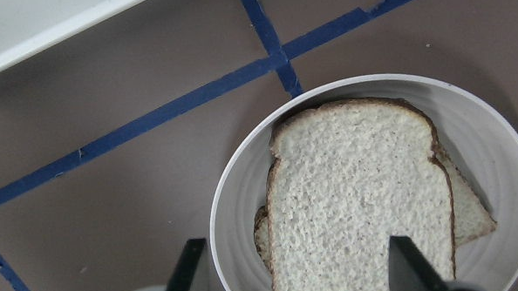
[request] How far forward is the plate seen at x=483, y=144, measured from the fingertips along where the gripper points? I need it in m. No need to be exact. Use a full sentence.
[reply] Moving straight along its axis, the tool tip reaches the level of the plate seen at x=483, y=144 after 0.08 m.
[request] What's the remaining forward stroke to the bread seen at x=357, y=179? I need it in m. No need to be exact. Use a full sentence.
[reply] In the gripper's forward direction, the gap from the tips to the bread seen at x=357, y=179 measures 0.07 m.
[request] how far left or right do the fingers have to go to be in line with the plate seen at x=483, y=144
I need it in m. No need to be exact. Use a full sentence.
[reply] The lateral shift required before the jaws line up with the plate seen at x=483, y=144 is 0.12 m to the right.
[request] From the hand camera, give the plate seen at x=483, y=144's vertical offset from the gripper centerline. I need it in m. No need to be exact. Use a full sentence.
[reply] Seen from the wrist camera, the plate seen at x=483, y=144 sits off the gripper axis vertically, at 0.03 m up.
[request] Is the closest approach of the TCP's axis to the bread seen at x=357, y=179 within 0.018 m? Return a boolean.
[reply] False
